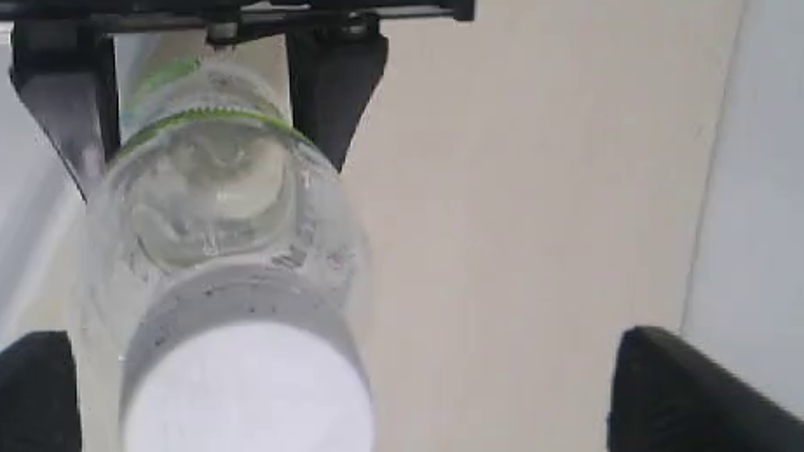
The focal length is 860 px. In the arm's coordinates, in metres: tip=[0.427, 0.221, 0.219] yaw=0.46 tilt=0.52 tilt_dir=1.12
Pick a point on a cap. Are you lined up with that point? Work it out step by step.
Cap: pixel (246, 431)
Where the gripper would land: (306, 363)
Offset right in the image ≈ -0.008 m
Offset up in the image ≈ -0.011 m
Image right, in the arm's axes = (cos(yaw), sin(yaw)) = (cos(0.46), sin(0.46)) = (0.896, 0.444)
Image up, in the arm's axes = (-sin(yaw), cos(yaw)) = (-0.444, 0.896)
Move = offset right × image right + offset up × image up = -0.008 × (0.896, 0.444) + (-0.011) × (-0.444, 0.896) = (-0.002, -0.013) m
Goal = tip + move = (0.427, 0.221) + (-0.002, -0.013) = (0.425, 0.208) m
Distance to move = √((-0.002)² + (-0.013)²) = 0.013 m
Lined up (within 0.02 m)? 0.013 < 0.02, so yes
